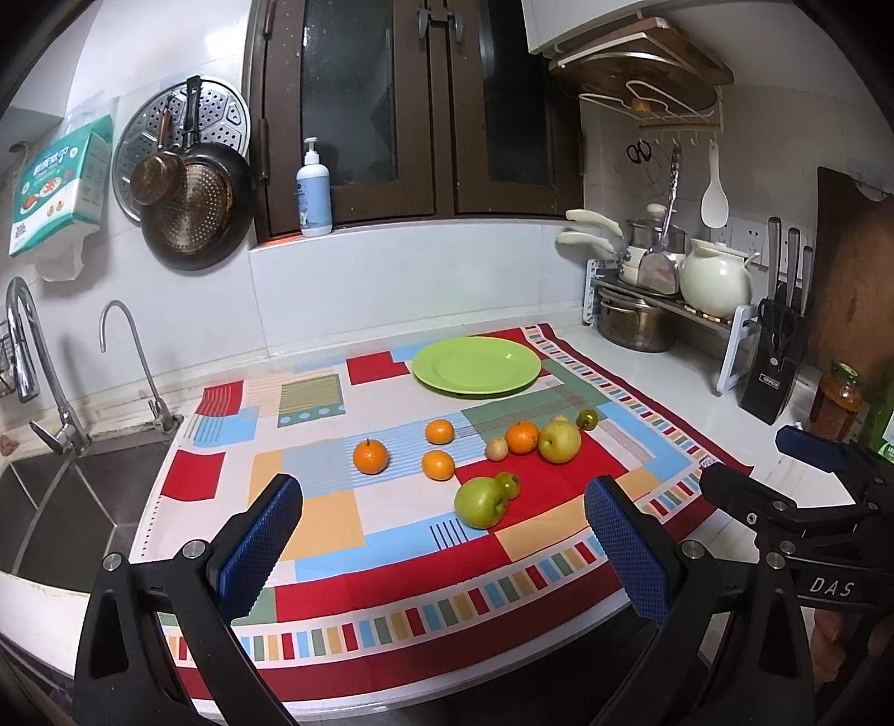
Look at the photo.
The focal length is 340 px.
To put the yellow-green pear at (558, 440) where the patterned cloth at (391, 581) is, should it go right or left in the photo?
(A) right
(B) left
B
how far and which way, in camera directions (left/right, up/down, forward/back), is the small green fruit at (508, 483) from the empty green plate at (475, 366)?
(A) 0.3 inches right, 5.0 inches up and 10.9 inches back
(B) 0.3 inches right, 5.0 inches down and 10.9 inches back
B
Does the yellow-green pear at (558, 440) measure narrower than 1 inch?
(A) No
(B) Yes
A
